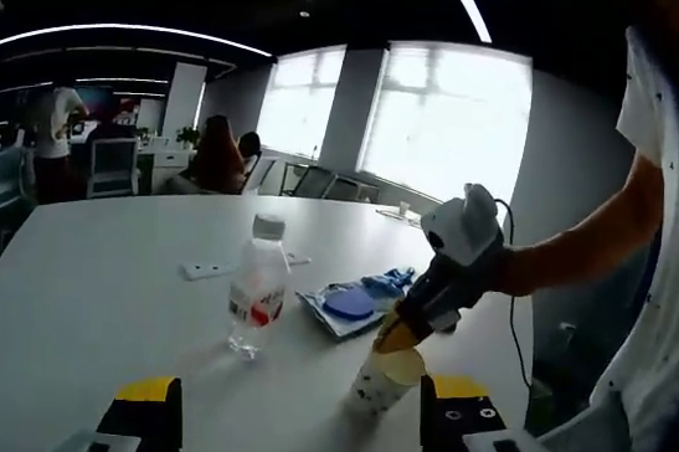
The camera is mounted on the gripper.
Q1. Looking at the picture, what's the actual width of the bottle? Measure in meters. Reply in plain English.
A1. About 0.058 m.

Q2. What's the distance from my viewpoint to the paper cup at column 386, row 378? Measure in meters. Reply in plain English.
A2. Its depth is about 0.226 m.

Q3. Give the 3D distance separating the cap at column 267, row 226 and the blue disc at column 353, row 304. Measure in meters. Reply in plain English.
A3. Just about 0.273 m.

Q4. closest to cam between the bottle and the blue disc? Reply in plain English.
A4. The bottle is nearer the lens.

